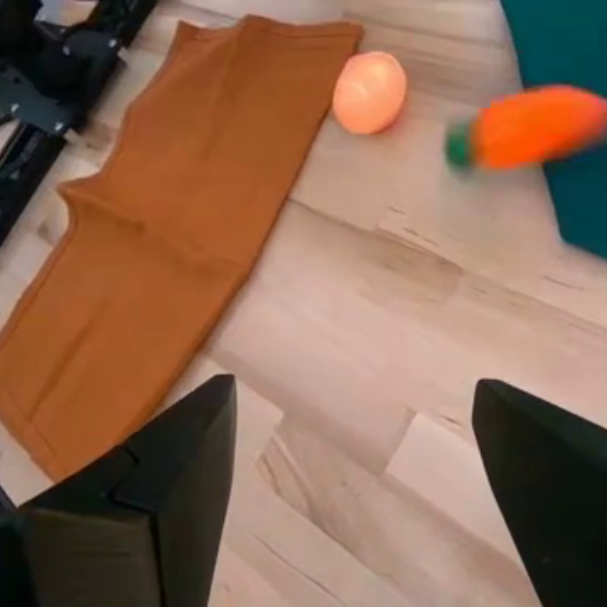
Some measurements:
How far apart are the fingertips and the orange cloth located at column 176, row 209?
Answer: 15.9 inches
